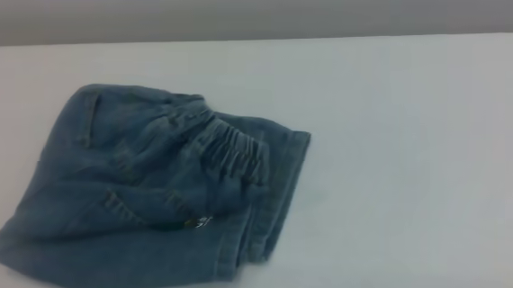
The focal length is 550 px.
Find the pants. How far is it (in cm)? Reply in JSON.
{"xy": [149, 195], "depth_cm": 50.2}
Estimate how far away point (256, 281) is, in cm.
48.8
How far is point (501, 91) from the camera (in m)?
0.60
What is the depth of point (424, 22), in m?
0.75
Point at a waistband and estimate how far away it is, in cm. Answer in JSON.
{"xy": [230, 150], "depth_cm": 52.7}
